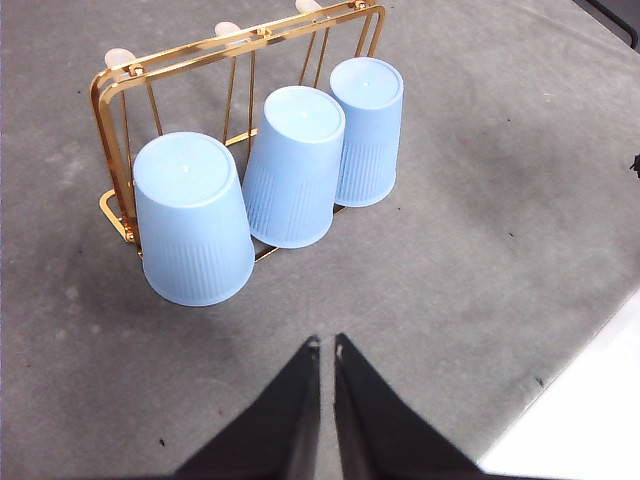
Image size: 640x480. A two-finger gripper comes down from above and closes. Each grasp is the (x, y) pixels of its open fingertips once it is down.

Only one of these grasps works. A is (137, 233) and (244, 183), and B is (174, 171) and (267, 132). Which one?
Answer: A

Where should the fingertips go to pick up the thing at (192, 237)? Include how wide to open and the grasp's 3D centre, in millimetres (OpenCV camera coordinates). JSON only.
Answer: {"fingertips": [[117, 211], [260, 210]], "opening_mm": 85, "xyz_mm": [-85, -18, 285]}

